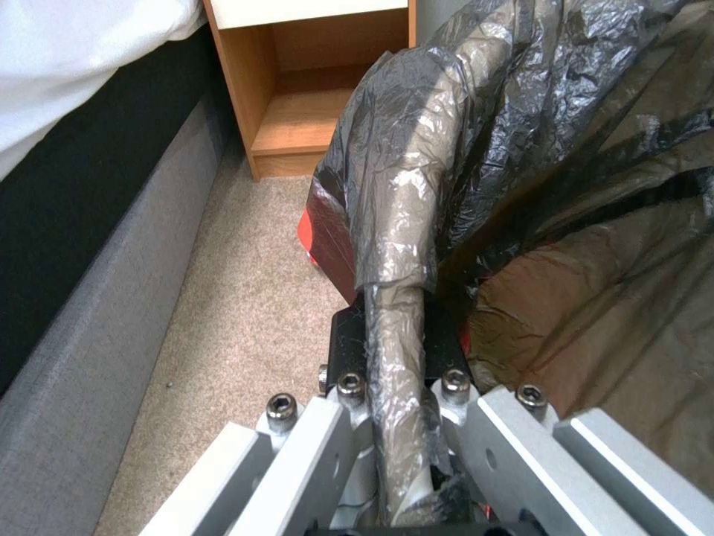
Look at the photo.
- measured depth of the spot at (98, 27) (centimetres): 42.6
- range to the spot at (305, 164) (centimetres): 83.8
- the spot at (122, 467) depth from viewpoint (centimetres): 53.2
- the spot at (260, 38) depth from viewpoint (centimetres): 86.8
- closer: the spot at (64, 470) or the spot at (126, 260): spot at (64, 470)
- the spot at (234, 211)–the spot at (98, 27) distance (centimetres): 39.7
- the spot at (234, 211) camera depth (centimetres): 80.4
